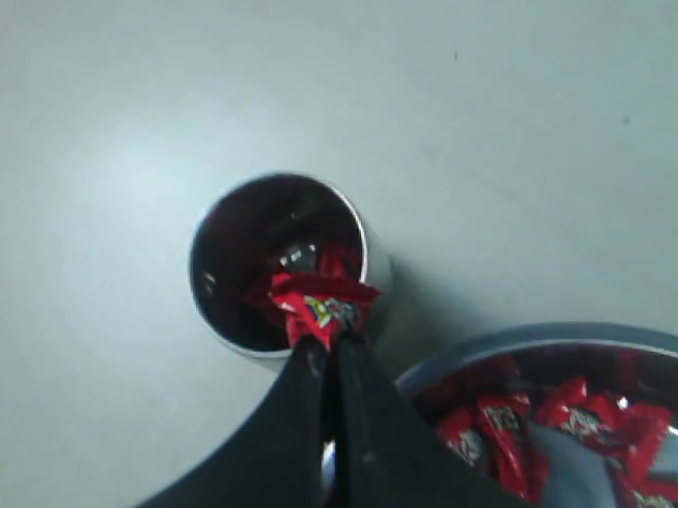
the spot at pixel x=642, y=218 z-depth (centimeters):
23.3
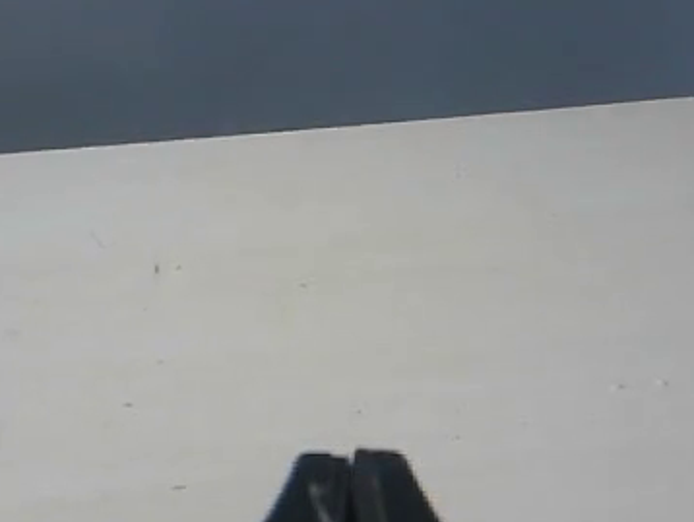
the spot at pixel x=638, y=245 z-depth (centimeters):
51.7
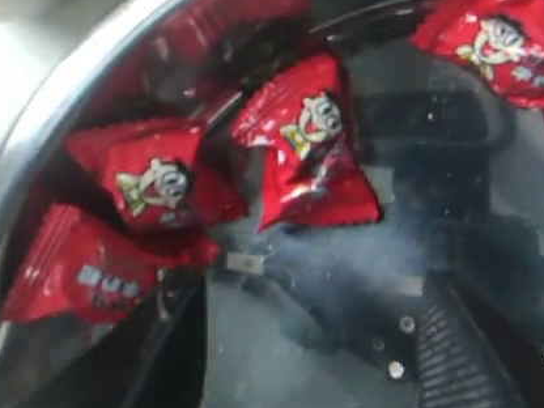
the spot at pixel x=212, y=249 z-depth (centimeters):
15.9
